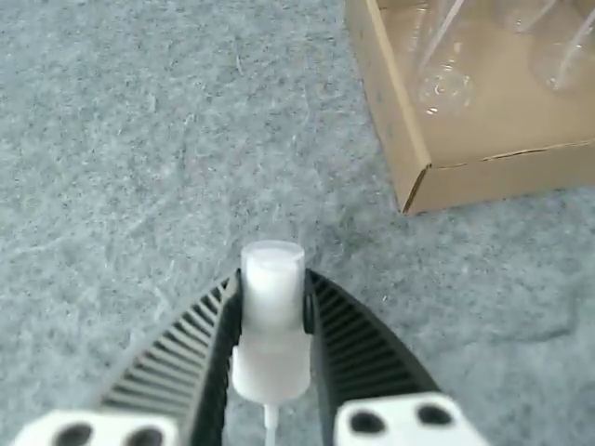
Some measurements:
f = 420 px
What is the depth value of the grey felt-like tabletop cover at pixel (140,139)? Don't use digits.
eleven inches

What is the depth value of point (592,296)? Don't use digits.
nine inches

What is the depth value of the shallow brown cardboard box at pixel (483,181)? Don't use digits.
nine inches

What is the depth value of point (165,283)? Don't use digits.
ten inches

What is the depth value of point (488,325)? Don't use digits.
eight inches

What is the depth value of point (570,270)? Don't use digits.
nine inches

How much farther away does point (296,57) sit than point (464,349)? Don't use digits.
four inches

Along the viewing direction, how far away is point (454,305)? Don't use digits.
nine inches

